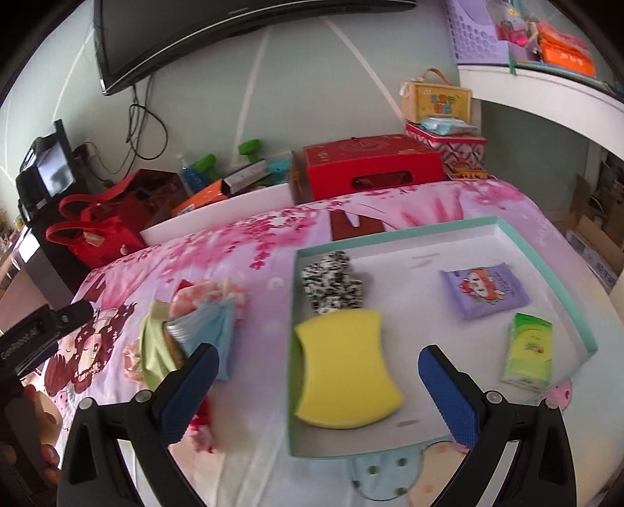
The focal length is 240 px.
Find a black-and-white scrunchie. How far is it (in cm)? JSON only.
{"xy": [332, 282], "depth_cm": 21.9}
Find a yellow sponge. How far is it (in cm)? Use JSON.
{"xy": [343, 374], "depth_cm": 16.4}
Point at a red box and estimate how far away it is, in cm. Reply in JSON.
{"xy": [371, 164], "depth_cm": 48.6}
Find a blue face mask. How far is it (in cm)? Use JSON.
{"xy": [212, 332], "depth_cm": 20.9}
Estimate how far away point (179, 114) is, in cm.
54.8
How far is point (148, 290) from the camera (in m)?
0.35
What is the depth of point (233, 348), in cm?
23.6
